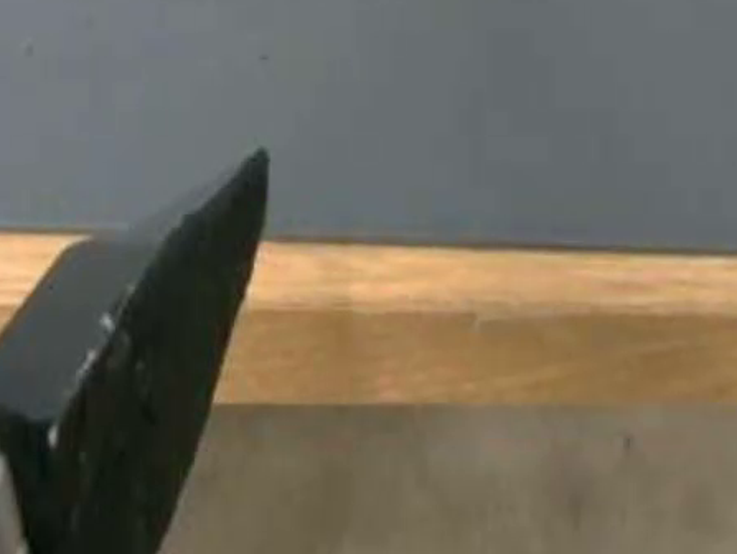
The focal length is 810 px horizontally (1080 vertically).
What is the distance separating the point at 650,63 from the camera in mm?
207

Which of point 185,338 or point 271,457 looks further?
point 271,457

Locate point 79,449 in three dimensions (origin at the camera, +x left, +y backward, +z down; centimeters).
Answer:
(2.8, -8.6, 1.3)

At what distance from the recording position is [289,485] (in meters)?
1.063

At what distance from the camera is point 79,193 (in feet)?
0.568

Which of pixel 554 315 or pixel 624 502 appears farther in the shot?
pixel 624 502

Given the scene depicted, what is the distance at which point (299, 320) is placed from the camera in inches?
6.26

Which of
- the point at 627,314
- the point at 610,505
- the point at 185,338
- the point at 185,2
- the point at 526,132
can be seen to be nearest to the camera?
the point at 185,338

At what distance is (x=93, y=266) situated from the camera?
0.333 feet

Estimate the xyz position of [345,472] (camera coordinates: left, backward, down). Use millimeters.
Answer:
(24, -1073, 189)

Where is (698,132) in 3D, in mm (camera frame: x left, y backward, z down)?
(-82, -189, -27)

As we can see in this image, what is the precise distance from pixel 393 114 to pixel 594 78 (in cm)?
5.5

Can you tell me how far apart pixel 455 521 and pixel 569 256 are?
2.919 feet

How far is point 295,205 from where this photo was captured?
0.172m

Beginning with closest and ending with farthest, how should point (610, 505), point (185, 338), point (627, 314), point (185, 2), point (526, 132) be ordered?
point (185, 338)
point (627, 314)
point (526, 132)
point (185, 2)
point (610, 505)

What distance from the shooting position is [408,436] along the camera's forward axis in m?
1.103

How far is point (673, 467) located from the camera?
3.460 ft

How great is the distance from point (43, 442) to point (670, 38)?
187 mm

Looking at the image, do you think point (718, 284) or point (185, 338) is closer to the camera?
point (185, 338)

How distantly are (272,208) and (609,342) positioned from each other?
73mm

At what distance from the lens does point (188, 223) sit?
10.8 cm

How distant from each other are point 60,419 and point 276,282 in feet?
0.257
